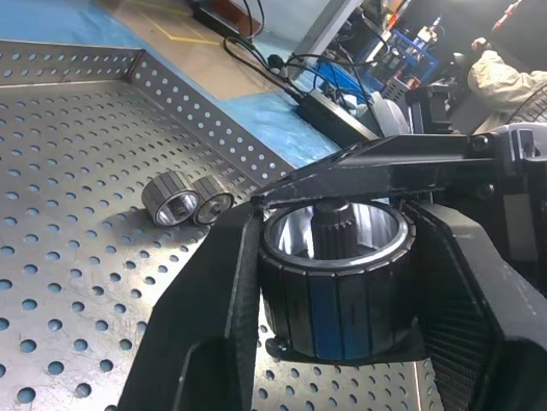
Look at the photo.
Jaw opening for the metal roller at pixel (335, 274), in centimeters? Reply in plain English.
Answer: To fit around the metal roller at pixel (335, 274), the fingers should spread 3.1cm.
